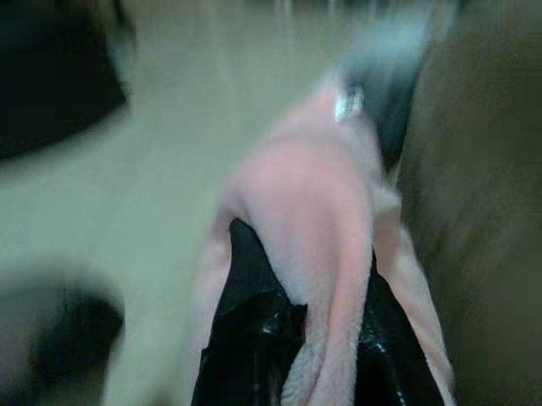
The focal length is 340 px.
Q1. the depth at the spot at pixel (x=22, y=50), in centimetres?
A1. 83.7 centimetres

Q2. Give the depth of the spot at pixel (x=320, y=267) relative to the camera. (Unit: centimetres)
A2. 6.1 centimetres

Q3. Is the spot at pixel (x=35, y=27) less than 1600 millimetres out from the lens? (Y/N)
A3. Y

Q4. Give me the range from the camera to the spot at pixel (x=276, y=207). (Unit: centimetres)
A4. 7.3 centimetres

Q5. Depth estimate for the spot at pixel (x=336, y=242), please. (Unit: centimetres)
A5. 6.3 centimetres

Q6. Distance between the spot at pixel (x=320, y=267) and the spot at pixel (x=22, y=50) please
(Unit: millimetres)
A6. 1064 millimetres

